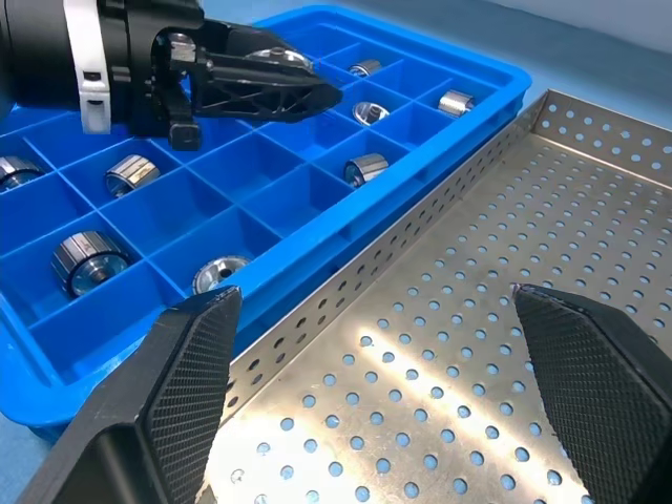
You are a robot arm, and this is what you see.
Assess if the point at (644, 252) is at a larger distance from the camera than the point at (33, 316). (Y/N) Answer: Y
Assess if the point at (242, 142) is at a larger distance from the camera than the point at (597, 373). (Y/N) Answer: Y
Assess if the point at (159, 319) is at a larger distance from the camera than the point at (196, 234). (Y/N) Answer: N
